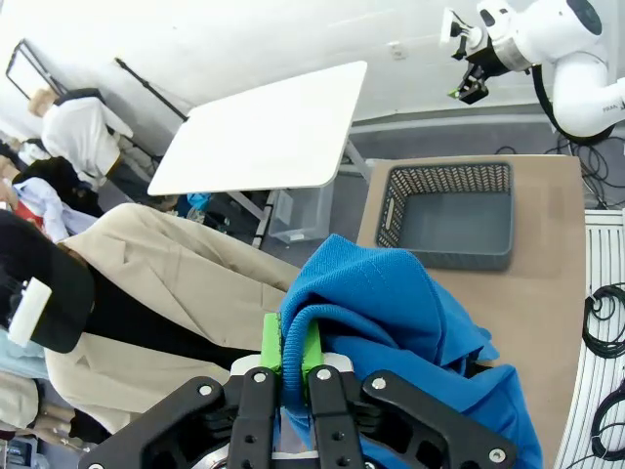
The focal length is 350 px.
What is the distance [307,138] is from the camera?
1.26 metres

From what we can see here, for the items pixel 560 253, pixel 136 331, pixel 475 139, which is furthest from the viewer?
pixel 475 139

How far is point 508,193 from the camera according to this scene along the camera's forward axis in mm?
778

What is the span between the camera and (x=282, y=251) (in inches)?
91.26

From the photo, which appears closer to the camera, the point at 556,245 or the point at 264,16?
the point at 556,245

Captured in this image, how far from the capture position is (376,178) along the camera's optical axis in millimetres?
1021

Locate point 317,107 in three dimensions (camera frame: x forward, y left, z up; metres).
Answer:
(1.309, -0.023, 0.491)

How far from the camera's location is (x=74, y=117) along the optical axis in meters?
2.23

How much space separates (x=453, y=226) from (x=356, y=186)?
1439 mm

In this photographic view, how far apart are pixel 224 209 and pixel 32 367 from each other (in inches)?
62.18

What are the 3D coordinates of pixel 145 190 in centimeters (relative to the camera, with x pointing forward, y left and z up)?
(305.9, 154.8, 42.5)

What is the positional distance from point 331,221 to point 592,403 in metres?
1.80

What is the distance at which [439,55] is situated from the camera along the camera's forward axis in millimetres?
1646

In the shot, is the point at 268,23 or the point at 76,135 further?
the point at 76,135

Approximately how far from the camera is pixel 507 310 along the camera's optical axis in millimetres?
682

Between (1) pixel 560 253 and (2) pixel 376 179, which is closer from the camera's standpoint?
(1) pixel 560 253

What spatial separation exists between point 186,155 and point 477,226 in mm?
1440

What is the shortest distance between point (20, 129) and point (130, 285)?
5133mm

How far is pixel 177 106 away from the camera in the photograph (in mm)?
2734

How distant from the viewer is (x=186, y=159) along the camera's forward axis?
170.0 cm

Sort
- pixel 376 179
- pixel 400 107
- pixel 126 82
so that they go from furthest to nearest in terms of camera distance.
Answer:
pixel 126 82 > pixel 400 107 > pixel 376 179

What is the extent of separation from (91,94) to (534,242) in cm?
312.9

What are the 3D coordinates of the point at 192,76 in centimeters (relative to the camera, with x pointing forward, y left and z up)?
(231.4, 86.6, 115.7)
